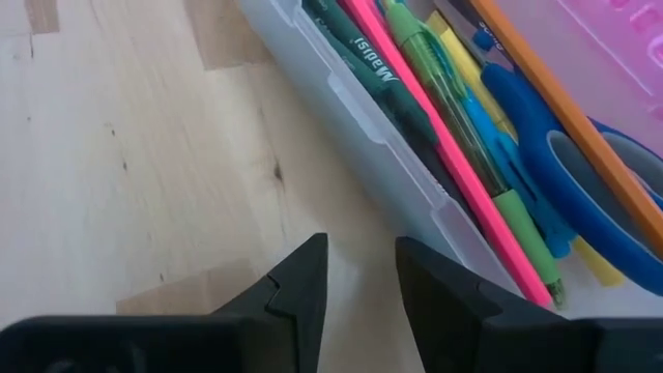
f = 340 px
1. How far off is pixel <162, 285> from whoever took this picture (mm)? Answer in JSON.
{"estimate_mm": 98}
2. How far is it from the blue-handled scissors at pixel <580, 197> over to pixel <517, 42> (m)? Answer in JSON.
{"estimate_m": 0.056}
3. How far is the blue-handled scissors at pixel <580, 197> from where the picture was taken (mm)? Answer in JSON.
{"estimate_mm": 94}
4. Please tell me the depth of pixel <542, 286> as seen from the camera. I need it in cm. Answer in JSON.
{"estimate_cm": 9.3}
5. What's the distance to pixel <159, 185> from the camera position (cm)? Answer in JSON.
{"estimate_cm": 10.9}
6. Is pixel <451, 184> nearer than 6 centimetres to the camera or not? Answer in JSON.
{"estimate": false}
